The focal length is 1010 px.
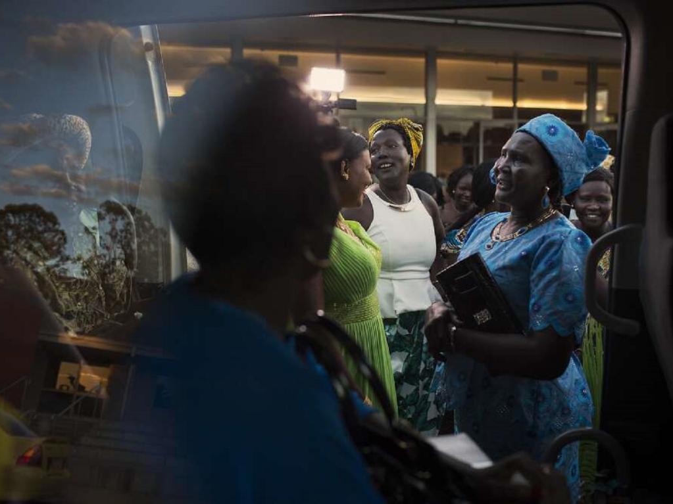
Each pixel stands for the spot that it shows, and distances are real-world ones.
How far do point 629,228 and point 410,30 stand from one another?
2.05 ft

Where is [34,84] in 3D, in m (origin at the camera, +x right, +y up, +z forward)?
(-0.53, 0.30, 1.79)

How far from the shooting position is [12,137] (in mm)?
1770

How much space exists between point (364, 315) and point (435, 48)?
54.0 inches

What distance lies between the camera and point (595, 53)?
2.37m

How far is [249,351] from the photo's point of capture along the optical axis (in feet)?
3.65

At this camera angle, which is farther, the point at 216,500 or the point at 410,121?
the point at 410,121

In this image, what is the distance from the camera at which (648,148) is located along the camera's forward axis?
5.38ft

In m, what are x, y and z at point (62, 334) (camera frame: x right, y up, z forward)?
(-0.47, -0.14, 1.74)

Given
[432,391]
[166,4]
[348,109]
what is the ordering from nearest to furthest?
1. [166,4]
2. [348,109]
3. [432,391]

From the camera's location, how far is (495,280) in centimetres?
245

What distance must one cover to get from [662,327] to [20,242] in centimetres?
107

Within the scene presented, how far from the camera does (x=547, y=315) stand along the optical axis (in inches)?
92.4

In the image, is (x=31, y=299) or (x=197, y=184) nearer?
(x=197, y=184)

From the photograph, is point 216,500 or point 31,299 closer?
point 216,500

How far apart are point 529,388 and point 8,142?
138 centimetres

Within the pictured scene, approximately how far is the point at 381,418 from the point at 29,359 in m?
0.71

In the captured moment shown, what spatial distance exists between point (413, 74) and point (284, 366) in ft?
23.3

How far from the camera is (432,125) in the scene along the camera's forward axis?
38.1ft

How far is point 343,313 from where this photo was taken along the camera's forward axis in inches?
130

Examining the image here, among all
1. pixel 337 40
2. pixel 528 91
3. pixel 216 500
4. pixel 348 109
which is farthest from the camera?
pixel 528 91

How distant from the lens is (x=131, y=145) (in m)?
1.88

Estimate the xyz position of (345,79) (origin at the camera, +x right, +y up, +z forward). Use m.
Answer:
(0.03, 0.61, 3.59)
